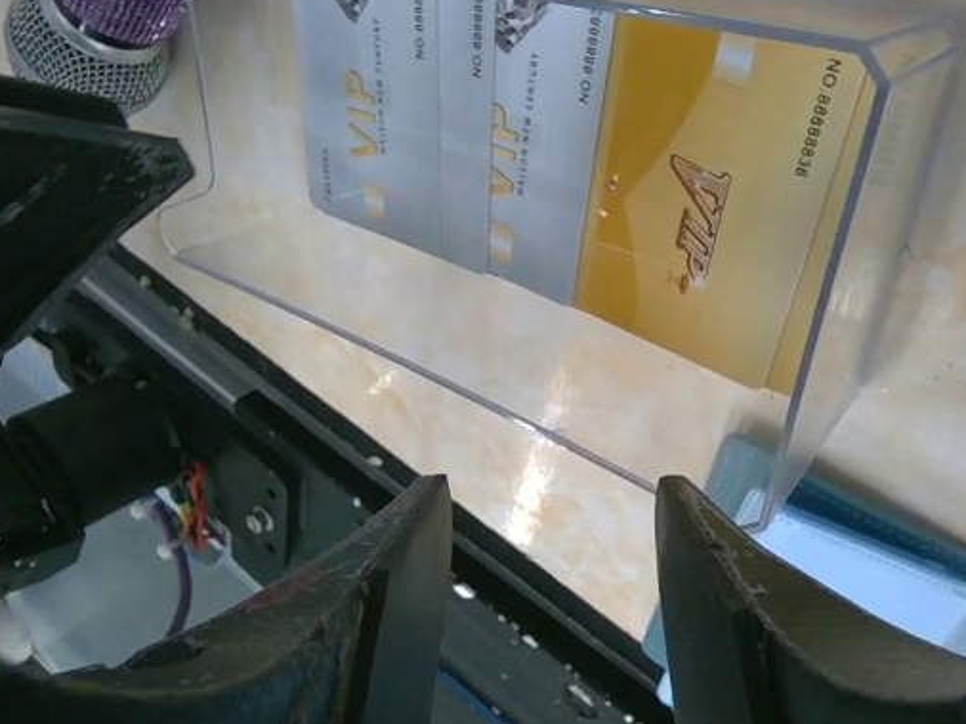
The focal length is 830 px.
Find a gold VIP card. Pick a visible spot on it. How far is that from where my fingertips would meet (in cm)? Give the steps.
Where the fingertips would meet: pixel (553, 490), depth ≈ 14.9 cm
Gold VIP card: pixel (728, 107), depth ≈ 18.1 cm
Forward = object depth - fingertip depth = 18.1 - 14.9 = 3.2 cm
Right of the fingertips ≈ 3.8 cm
Down from the fingertips ≈ -7.9 cm
Straight-line distance = √(forward² + right² + down²) = √(3.2² + 3.8² + (-7.9)²) = 9.3 cm
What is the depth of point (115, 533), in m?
0.547
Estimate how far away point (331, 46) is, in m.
0.259
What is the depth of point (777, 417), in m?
0.223
